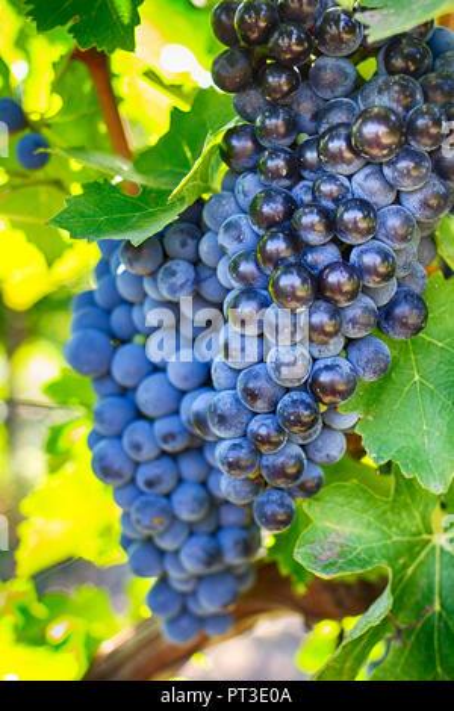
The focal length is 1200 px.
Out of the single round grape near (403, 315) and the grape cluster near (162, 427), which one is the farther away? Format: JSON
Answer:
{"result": "grape cluster"}
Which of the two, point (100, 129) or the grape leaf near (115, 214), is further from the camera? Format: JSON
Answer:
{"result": "point (100, 129)"}
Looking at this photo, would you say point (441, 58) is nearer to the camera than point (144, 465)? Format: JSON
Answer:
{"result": true}
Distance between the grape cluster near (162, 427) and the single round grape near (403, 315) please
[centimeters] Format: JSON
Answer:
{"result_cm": 9.5}
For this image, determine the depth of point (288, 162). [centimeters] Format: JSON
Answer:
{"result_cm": 32.6}
